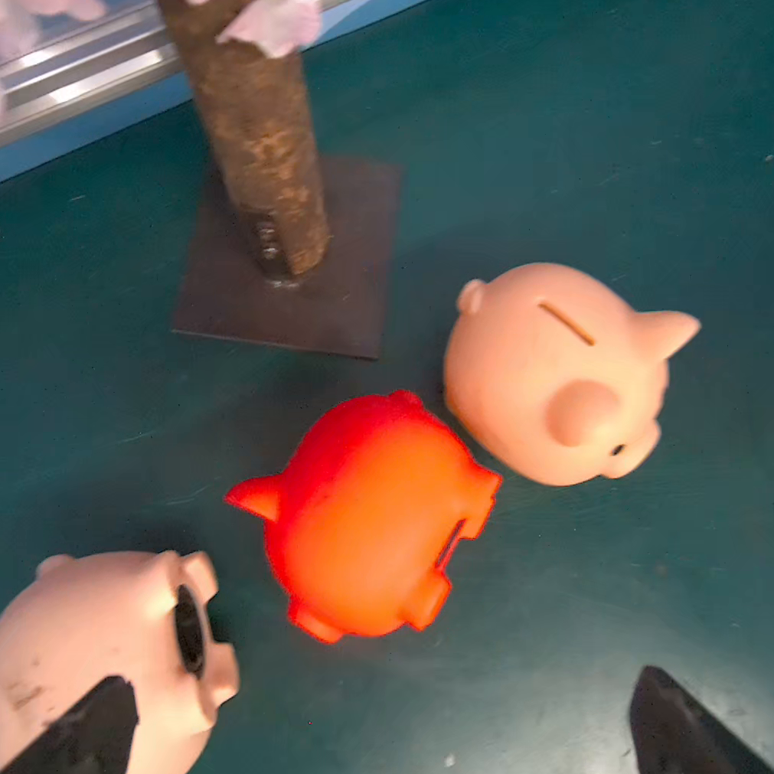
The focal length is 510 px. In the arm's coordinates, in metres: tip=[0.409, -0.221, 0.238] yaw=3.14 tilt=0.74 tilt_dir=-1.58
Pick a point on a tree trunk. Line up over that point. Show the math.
Tree trunk: at (250, 95)
Spot straight below the gripper: (376, 580)
Error right in the image ≈ -0.051 m
Error up in the image ≈ 0.179 m
Image right, in the arm's axes = (cos(yaw), sin(yaw)) = (cos(3.14), sin(3.14)) = (-1.000, 0.002)
Image up, in the arm's axes = (-sin(yaw), cos(yaw)) = (-0.002, -1.000)
Move = error right × image right + error up × image up = -0.051 × (-1.000, 0.002) + 0.179 × (-0.002, -1.000) = (0.051, -0.179) m
New position = tip + move = (0.409, -0.221) + (0.051, -0.179) = (0.460, -0.400) m
Distance to move = √(0.051² + (-0.179)²) = 0.186 m
Lined up before the move (within 0.02 m)? 0.186 ≥ 0.02, so no
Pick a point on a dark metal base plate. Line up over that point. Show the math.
Dark metal base plate: at (327, 311)
Spot straight below the gripper: (376, 580)
Error right in the image ≈ -0.032 m
Error up in the image ≈ 0.149 m
Image right, in the arm's axes = (cos(yaw), sin(yaw)) = (cos(3.14), sin(3.14)) = (-1.000, 0.002)
Image up, in the arm's axes = (-sin(yaw), cos(yaw)) = (-0.002, -1.000)
Move = error right × image right + error up × image up = -0.032 × (-1.000, 0.002) + 0.149 × (-0.002, -1.000) = (0.032, -0.149) m
New position = tip + move = (0.409, -0.221) + (0.032, -0.149) = (0.441, -0.370) m
Distance to move = √(0.032² + (-0.149)²) = 0.152 m
Lined up before the move (within 0.02 m)? 0.152 ≥ 0.02, so no
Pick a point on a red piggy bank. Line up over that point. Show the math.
Red piggy bank: at (378, 497)
Spot straight below the gripper: (376, 580)
Error right in the image ≈ 0.001 m
Error up in the image ≈ 0.032 m
Image right, in the arm's axes = (cos(yaw), sin(yaw)) = (cos(3.14), sin(3.14)) = (-1.000, 0.002)
Image up, in the arm's axes = (-sin(yaw), cos(yaw)) = (-0.002, -1.000)
Move = error right × image right + error up × image up = 0.001 × (-1.000, 0.002) + 0.032 × (-0.002, -1.000) = (-0.001, -0.032) m
New position = tip + move = (0.409, -0.221) + (-0.001, -0.032) = (0.408, -0.253) m
Distance to move = √((-0.001)² + (-0.032)²) = 0.032 m
Lined up before the move (within 0.02 m)? 0.032 ≥ 0.02, so no
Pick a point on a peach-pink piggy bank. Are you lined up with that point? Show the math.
Peach-pink piggy bank: at (556, 360)
Spot straight below the gripper: (376, 580)
Error right in the image ≈ 0.083 m
Error up in the image ≈ 0.089 m
Image right, in the arm's axes = (cos(yaw), sin(yaw)) = (cos(3.14), sin(3.14)) = (-1.000, 0.002)
Image up, in the arm's axes = (-sin(yaw), cos(yaw)) = (-0.002, -1.000)
Move = error right × image right + error up × image up = 0.083 × (-1.000, 0.002) + 0.089 × (-0.002, -1.000) = (-0.083, -0.089) m
New position = tip + move = (0.409, -0.221) + (-0.083, -0.089) = (0.326, -0.310) m
Distance to move = √((-0.083)² + (-0.089)²) = 0.122 m
Lined up (within 0.02 m)? 0.122 ≥ 0.02, so no
